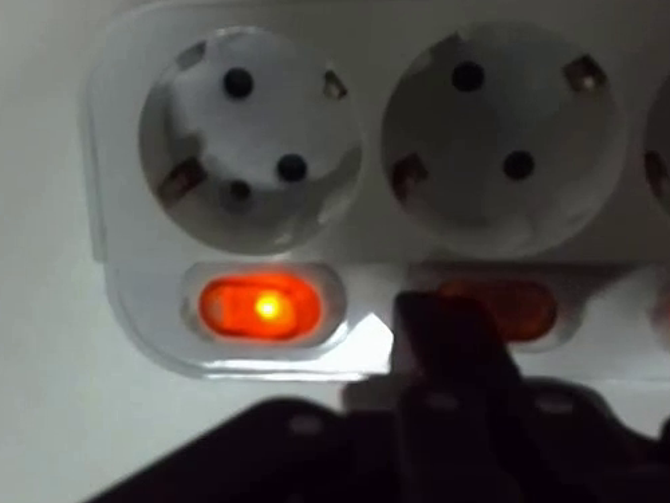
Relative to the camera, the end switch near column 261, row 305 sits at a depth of 17.9 centimeters.
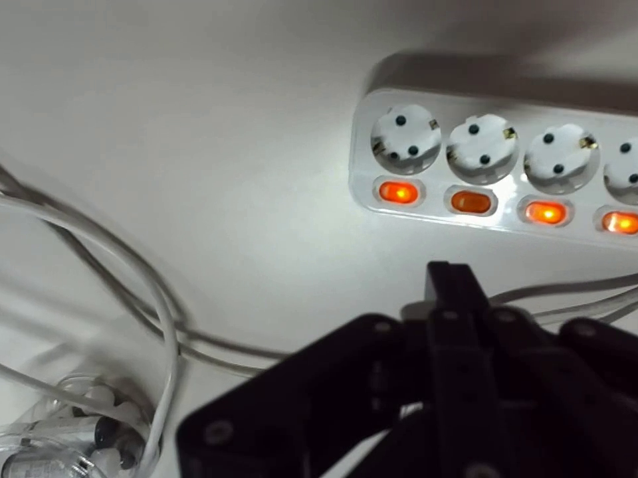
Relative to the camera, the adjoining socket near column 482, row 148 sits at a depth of 27.2 centimeters.
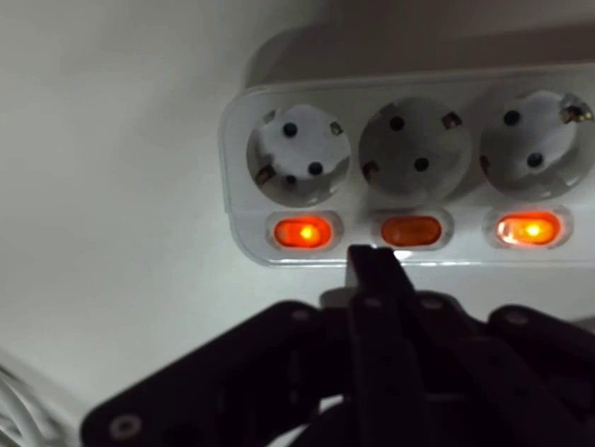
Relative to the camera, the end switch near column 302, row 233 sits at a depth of 20.5 centimeters.
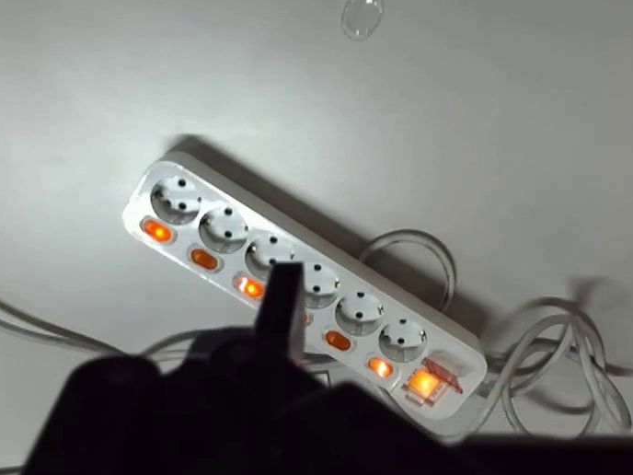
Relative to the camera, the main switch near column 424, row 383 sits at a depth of 55.5 centimeters.
